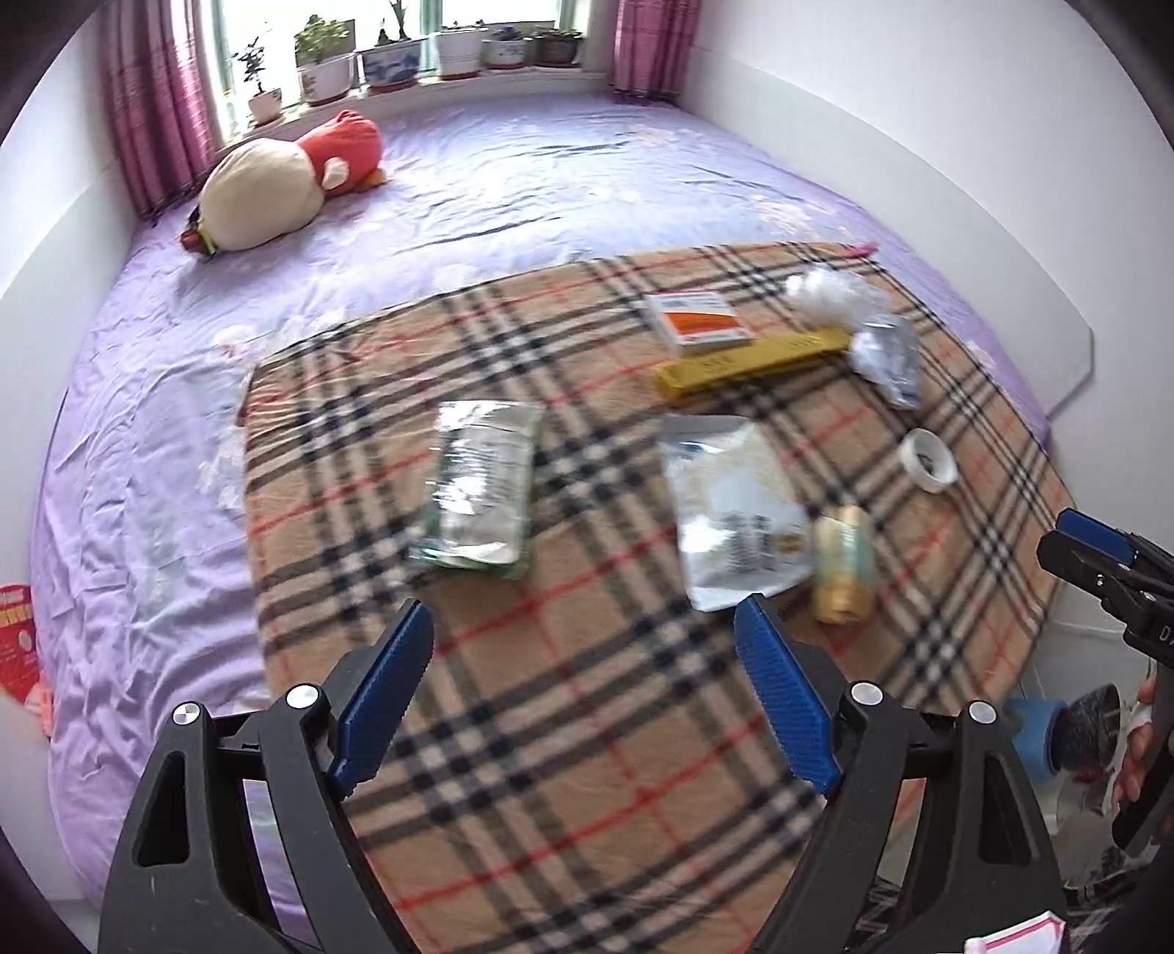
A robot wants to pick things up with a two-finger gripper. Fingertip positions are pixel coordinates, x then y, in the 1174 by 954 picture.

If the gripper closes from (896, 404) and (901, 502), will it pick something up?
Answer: No

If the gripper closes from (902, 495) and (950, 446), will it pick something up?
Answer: Yes

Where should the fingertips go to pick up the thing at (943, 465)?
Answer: [[923, 420], [931, 518]]

